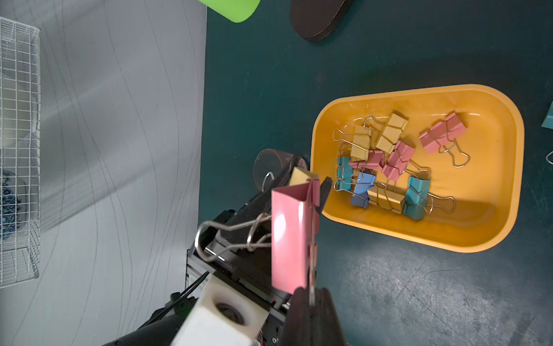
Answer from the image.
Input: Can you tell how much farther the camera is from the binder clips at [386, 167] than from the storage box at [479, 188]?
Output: Approximately 7 cm.
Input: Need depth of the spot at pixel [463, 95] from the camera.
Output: Approximately 23 cm.
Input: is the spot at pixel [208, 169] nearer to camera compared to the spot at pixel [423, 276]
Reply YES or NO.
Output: NO.
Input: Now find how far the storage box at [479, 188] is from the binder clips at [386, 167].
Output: Approximately 11 cm.
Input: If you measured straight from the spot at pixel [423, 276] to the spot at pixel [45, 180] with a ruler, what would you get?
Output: Approximately 73 cm.
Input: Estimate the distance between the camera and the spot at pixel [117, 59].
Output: Approximately 59 cm.
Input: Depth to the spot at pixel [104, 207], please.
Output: Approximately 62 cm.
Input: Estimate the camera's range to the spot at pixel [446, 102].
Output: Approximately 26 cm.
